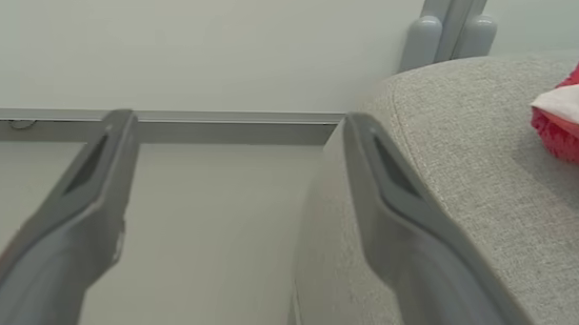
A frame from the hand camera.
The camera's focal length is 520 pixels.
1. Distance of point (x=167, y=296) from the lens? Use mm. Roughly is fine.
approx. 601 mm
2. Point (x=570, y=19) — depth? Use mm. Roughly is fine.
approx. 676 mm
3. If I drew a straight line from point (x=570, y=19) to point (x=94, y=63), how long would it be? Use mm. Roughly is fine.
approx. 611 mm
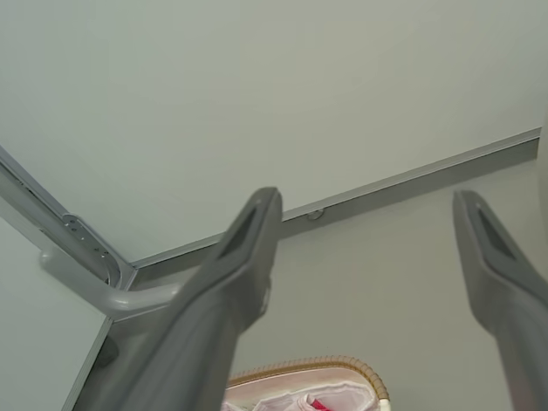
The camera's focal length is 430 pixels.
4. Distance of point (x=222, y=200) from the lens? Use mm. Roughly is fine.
approx. 839 mm
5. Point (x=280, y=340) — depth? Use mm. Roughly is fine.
approx. 730 mm
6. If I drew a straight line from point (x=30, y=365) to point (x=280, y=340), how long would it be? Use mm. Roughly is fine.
approx. 373 mm
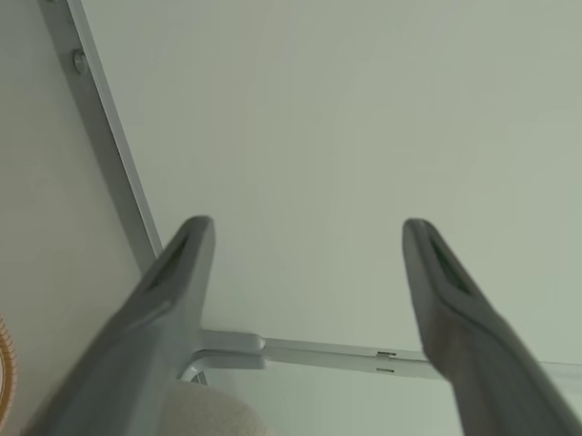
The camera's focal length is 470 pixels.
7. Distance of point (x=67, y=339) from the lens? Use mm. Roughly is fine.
approx. 721 mm
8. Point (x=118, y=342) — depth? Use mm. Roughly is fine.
approx. 73 mm
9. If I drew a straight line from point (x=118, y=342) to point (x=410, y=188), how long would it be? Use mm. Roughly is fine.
approx. 632 mm
